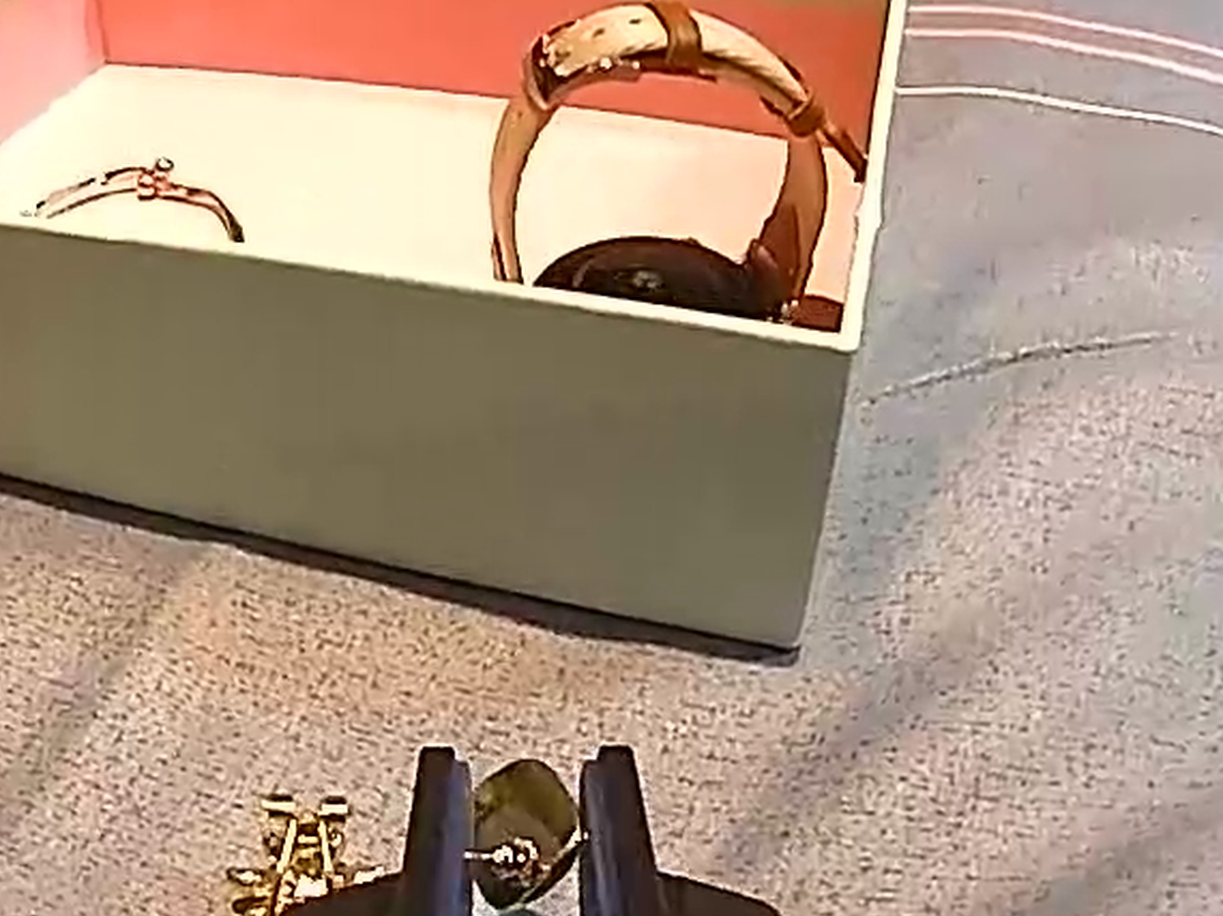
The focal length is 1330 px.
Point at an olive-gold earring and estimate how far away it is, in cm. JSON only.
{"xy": [518, 831], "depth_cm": 11.8}
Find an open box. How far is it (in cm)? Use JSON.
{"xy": [260, 434], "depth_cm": 17.6}
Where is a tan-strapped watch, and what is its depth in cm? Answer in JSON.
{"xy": [668, 134], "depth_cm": 28.3}
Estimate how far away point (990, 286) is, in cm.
22.7
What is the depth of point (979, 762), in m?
0.150
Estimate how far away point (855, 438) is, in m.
0.199
